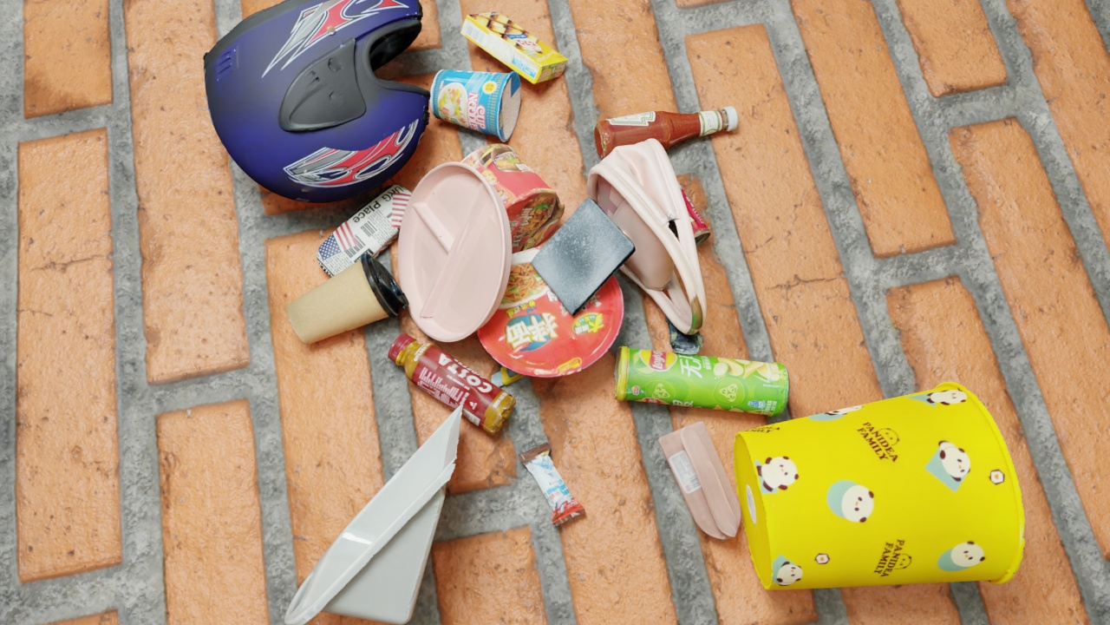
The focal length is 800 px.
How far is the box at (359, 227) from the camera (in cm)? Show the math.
Edges: (318, 263), (410, 193)
Physical size across the view ≈ 16.1 cm
Size in the image = sqrt((410 - 318)^2 + (263 - 193)^2) = 116 px
Distance from the camera = focal length * physical size / size in the image = 800 * 16.1 / 116 = 111.0 cm
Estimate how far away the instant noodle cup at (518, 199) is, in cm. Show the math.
Edges: (488, 145), (542, 243)
Physical size across the view ≈ 15.2 cm
Size in the image = sqrt((542 - 488)^2 + (243 - 145)^2) = 112 px
Distance from the camera = focal length * physical size / size in the image = 800 * 15.2 / 112 = 108.6 cm
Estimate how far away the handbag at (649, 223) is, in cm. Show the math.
Edges: (615, 147), (692, 335)
Physical size across the view ≈ 25.6 cm
Size in the image = sqrt((692 - 615)^2 + (335 - 147)^2) = 203 px
Distance from the camera = focal length * physical size / size in the image = 800 * 25.6 / 203 = 100.9 cm
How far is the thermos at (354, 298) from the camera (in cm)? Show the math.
Edges: (299, 338), (392, 276)
Physical size across the view ≈ 14.9 cm
Size in the image = sqrt((392 - 299)^2 + (338 - 276)^2) = 112 px
Distance from the camera = focal length * physical size / size in the image = 800 * 14.9 / 112 = 106.4 cm
